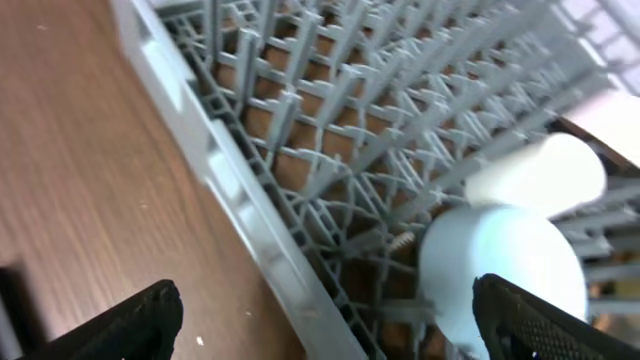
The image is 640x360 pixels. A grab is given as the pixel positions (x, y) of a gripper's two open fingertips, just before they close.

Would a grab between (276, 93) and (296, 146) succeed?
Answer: Yes

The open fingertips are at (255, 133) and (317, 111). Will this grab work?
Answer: Yes

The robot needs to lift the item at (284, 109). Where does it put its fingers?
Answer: [[273, 103], [291, 136]]

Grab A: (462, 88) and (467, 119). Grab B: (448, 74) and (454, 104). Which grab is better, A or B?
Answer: A

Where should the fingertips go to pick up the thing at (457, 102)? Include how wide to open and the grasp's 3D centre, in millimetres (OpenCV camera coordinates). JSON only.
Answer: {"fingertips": [[443, 100], [481, 106]], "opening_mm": 48, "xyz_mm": [150, -83, 347]}

